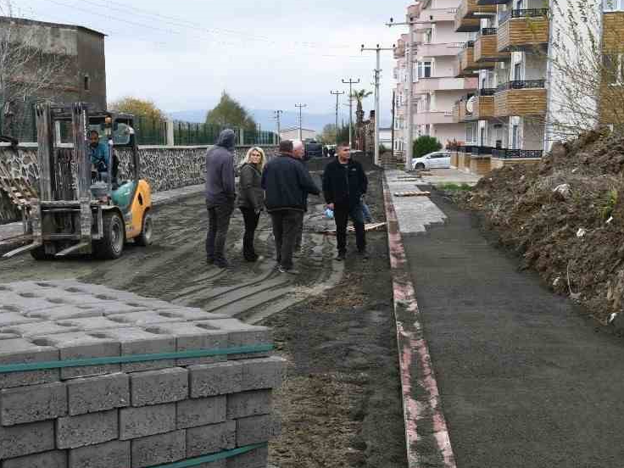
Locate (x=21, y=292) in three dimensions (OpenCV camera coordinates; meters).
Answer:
(-1.43, 0.29, 4.49)

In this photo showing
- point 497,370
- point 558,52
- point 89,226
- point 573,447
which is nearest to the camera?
point 573,447

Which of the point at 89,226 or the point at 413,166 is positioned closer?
the point at 89,226

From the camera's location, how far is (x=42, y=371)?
2.92 m

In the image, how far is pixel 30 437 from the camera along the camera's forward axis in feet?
9.52

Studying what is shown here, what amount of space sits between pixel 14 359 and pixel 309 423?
403 centimetres

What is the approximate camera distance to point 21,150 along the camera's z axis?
23.2 metres

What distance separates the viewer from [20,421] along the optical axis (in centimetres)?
286

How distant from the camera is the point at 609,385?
733cm

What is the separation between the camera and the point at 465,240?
17018mm

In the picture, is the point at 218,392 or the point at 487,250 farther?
the point at 487,250

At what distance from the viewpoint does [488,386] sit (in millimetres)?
7279

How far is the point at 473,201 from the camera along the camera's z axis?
81.7ft

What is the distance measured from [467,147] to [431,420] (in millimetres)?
58360

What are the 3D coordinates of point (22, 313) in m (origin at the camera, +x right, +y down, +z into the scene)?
(-1.20, 0.33, 3.77)

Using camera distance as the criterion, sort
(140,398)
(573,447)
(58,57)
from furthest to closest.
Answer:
(58,57), (573,447), (140,398)

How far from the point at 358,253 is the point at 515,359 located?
7841 millimetres

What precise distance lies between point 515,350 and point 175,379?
5702mm

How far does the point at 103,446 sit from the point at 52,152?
1275 cm

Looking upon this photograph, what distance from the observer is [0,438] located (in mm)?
2842

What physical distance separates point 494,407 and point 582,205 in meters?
7.59

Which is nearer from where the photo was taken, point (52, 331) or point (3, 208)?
point (52, 331)

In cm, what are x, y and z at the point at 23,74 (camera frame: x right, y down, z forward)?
(-1447, -800, 4619)
